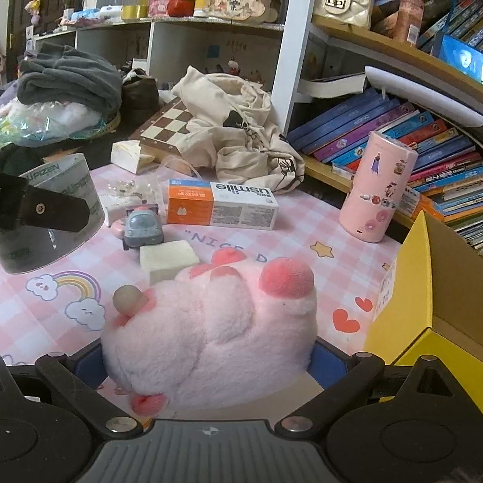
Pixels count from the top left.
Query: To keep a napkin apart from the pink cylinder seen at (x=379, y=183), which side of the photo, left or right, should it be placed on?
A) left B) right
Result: A) left
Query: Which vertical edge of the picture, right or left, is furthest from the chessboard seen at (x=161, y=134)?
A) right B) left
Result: A) right
